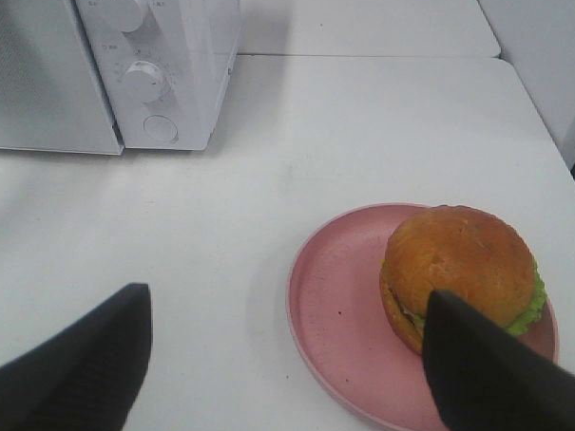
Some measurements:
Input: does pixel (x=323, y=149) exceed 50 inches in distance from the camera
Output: no
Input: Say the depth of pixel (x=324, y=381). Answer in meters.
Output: 0.356 meters
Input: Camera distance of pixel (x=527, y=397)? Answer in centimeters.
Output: 8.0 centimeters
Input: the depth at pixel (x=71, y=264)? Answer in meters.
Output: 0.454 meters
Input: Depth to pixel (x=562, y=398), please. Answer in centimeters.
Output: 7.5 centimeters
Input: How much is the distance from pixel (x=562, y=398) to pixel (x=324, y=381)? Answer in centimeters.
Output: 29.6 centimeters
